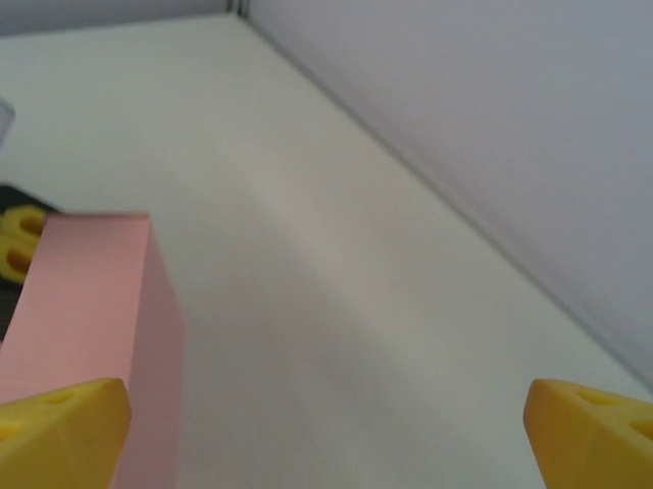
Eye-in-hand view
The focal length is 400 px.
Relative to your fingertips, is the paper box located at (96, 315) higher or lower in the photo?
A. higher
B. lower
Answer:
A. higher
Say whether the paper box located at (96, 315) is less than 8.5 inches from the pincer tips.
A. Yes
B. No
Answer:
A. Yes
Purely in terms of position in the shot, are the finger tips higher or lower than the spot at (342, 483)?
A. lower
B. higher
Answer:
B. higher
